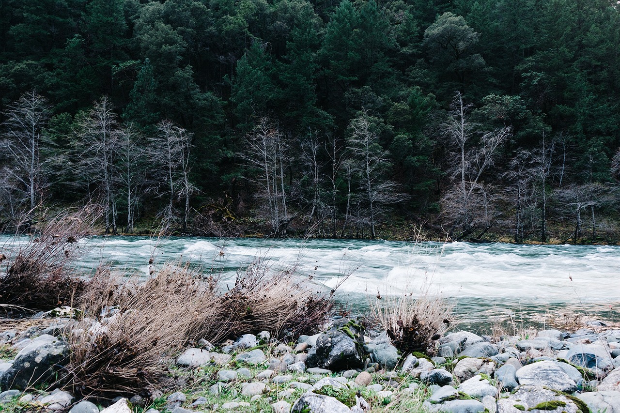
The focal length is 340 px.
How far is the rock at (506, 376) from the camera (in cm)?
318.8
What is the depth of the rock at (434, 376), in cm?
338.1
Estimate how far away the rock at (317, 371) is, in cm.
376.8
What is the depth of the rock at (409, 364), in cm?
384.8
